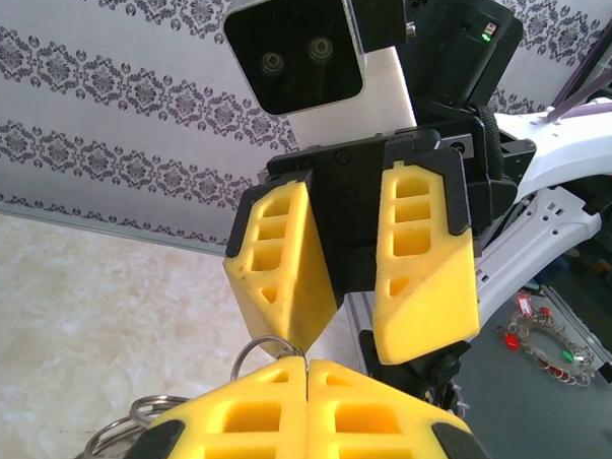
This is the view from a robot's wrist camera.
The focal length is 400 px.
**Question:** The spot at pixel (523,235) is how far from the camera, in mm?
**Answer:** I'd estimate 432 mm.

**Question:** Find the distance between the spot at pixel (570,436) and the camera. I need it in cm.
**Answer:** 58.5 cm from the camera.

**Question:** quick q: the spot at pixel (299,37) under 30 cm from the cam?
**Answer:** Yep

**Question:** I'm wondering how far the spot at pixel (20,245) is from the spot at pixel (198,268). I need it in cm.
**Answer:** Roughly 24.3 cm in a straight line.

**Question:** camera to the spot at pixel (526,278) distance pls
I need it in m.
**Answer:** I'd say 0.439 m.

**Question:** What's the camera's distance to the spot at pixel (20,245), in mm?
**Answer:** Depth: 546 mm.

